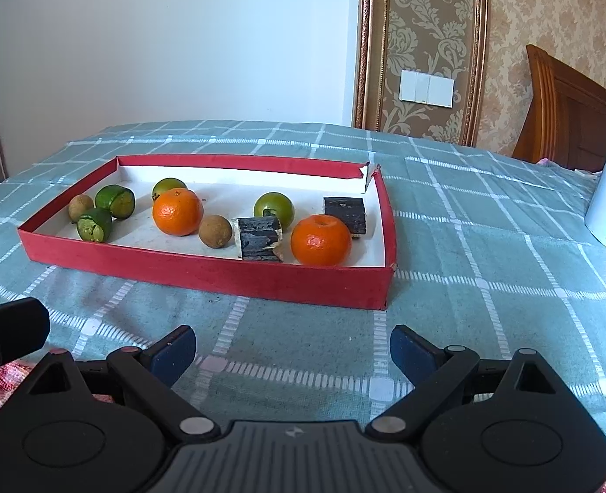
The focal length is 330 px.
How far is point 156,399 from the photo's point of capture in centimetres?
6.1

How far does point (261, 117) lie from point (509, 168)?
0.661m

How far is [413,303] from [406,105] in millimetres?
770

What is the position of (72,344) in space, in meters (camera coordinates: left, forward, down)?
(0.144, 0.161, 0.061)

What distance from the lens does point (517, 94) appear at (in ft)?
2.825

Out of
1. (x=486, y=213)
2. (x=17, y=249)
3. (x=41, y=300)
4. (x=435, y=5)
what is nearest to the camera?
(x=41, y=300)

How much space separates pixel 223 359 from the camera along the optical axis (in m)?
0.167

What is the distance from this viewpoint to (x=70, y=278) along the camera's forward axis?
212 mm

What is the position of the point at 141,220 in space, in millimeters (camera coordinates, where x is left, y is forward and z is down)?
(153, 283, -25)

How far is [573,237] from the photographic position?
0.315m

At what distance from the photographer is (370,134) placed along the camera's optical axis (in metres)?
0.604

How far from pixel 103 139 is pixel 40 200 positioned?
28.7 cm

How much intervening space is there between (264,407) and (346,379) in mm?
45

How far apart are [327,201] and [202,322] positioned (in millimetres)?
135

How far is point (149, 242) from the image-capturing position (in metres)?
0.255

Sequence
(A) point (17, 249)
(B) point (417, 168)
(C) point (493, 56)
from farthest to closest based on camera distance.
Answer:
(C) point (493, 56) > (B) point (417, 168) > (A) point (17, 249)

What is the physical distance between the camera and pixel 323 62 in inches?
32.00

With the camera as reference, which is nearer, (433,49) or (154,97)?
(433,49)

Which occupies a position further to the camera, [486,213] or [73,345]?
[486,213]

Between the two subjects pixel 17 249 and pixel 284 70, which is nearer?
pixel 17 249

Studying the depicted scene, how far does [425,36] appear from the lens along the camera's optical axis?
714mm

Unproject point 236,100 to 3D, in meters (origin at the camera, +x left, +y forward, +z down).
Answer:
(0.186, 0.845, -0.411)

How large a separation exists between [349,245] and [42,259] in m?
0.260
